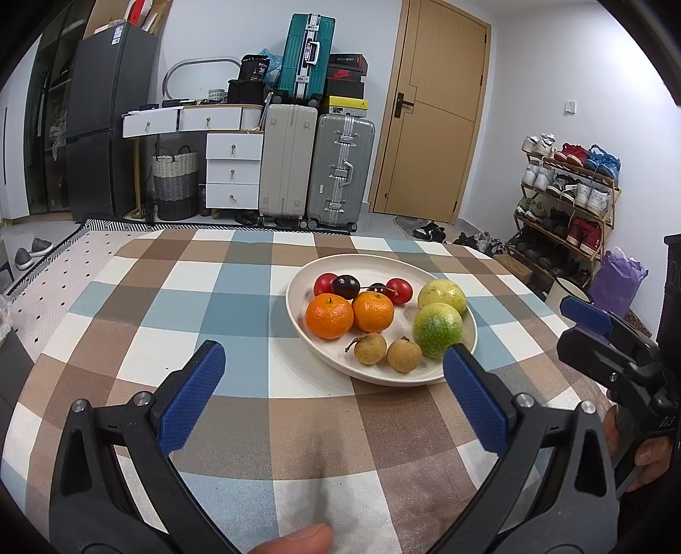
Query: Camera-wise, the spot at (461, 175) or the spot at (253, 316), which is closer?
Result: The spot at (253, 316).
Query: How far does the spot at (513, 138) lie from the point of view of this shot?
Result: Roughly 1.68 m.
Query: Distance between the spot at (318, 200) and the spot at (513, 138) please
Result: Roughly 1.81 m.
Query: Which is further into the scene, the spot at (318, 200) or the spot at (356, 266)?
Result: The spot at (318, 200).
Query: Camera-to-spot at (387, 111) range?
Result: Roughly 1.89 m.
